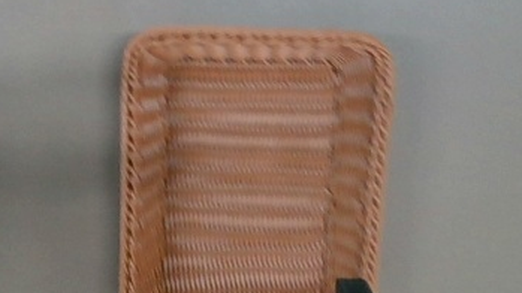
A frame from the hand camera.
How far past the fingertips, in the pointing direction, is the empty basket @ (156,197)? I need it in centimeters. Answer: around 41.2cm
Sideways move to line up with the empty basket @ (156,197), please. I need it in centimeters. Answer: 3.4cm to the left
